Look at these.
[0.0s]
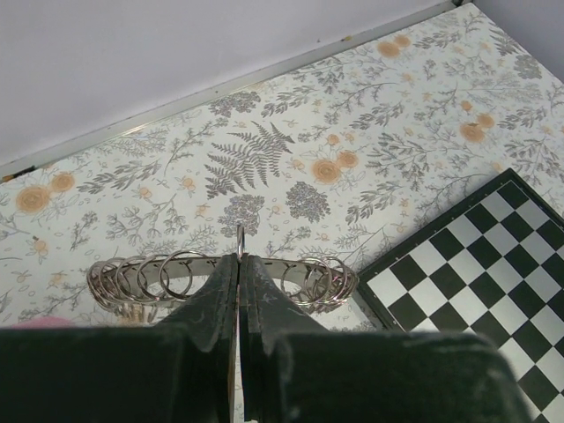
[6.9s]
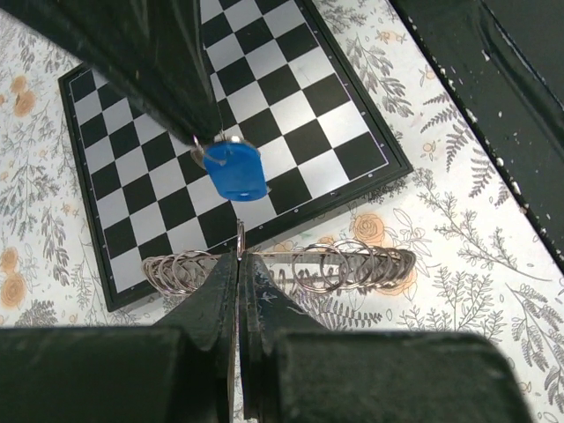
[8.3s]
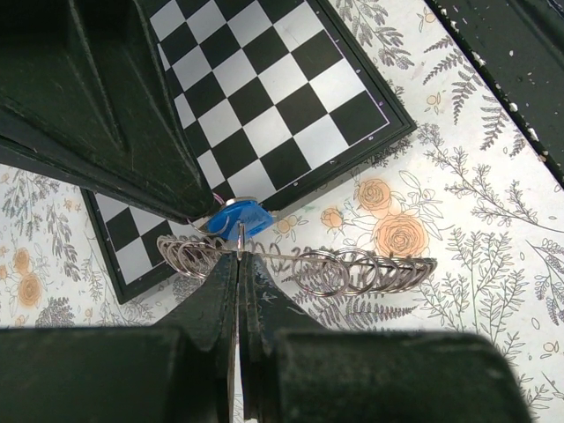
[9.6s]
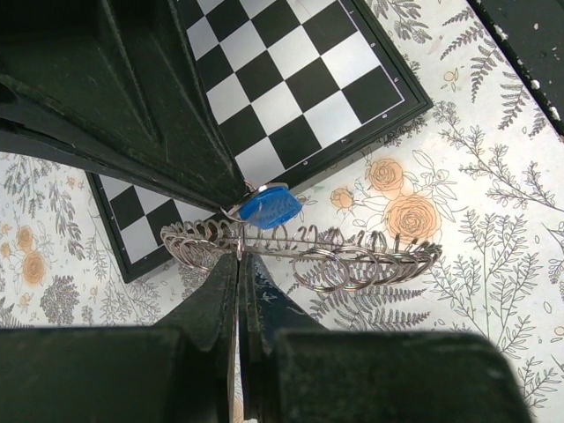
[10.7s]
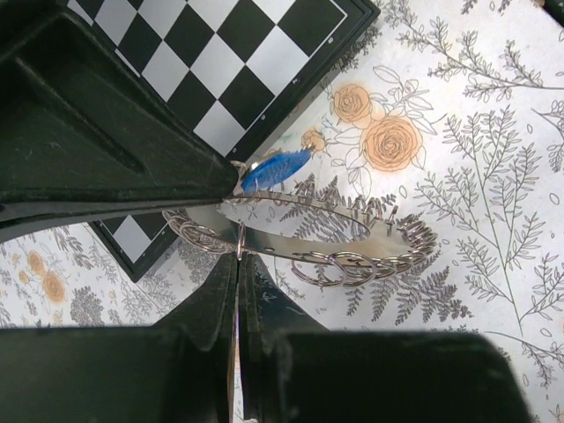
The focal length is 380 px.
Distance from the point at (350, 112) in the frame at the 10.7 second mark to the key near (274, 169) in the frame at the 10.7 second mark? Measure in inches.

About 6.2 inches.

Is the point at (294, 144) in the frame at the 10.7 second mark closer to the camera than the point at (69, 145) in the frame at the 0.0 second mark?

Yes.

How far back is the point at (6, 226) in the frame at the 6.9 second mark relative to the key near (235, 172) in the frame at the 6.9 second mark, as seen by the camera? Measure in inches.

About 12.0 inches.

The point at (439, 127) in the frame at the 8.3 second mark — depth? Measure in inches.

About 12.5 inches.

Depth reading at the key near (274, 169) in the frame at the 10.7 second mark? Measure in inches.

About 5.9 inches.

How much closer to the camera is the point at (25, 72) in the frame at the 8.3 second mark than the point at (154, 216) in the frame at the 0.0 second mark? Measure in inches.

14.3 inches.

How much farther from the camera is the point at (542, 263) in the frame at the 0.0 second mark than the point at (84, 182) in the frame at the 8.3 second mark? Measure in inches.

15.7 inches.

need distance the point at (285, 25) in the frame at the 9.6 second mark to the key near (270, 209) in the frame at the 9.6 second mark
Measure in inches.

About 9.6 inches.

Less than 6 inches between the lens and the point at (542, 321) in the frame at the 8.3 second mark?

No.

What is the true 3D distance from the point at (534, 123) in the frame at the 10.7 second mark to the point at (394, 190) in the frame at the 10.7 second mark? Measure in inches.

About 3.7 inches.

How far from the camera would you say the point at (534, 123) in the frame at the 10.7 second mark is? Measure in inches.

About 9.8 inches.

